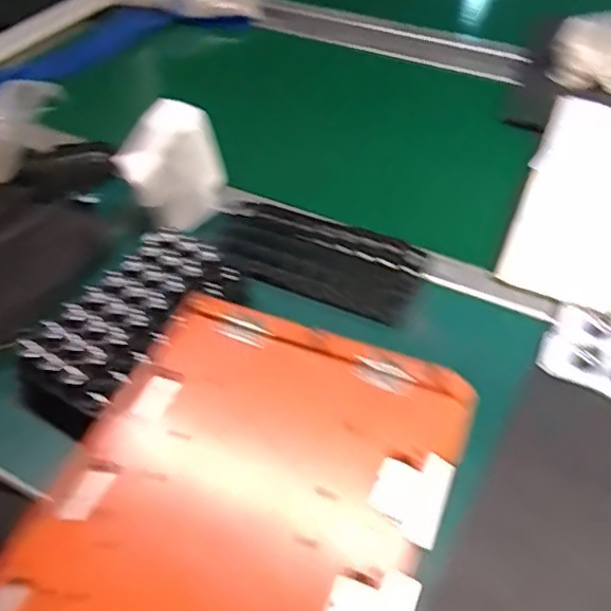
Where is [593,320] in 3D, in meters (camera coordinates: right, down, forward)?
(0.255, 0.012, 0.598)

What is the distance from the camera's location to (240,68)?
103.9 centimetres

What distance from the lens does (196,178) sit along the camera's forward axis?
65.0 cm

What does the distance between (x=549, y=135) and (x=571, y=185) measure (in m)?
0.093

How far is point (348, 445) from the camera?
32.6 centimetres

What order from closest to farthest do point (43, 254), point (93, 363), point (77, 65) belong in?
point (93, 363) → point (43, 254) → point (77, 65)

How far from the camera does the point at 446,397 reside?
1.128ft

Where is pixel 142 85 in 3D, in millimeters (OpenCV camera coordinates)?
(-256, -346, 1007)

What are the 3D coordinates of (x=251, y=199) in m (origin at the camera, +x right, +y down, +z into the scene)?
(-0.060, -0.117, 0.712)

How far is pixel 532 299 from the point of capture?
62.9cm

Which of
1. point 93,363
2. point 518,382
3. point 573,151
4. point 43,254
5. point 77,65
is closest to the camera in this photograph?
point 93,363

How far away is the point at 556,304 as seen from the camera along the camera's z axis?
2.031ft

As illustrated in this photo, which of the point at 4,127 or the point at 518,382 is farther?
the point at 4,127

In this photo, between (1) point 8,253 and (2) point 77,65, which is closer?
(1) point 8,253

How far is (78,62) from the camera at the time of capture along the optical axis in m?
0.982

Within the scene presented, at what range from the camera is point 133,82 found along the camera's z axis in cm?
100.0

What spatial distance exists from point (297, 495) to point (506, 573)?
8.17 inches

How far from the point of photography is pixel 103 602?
28.2 cm

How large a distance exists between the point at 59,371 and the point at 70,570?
0.771 feet

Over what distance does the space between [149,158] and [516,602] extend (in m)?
0.465

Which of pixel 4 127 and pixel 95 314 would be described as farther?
pixel 4 127

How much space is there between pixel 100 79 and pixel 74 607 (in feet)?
2.867

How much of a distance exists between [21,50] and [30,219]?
1.631 ft
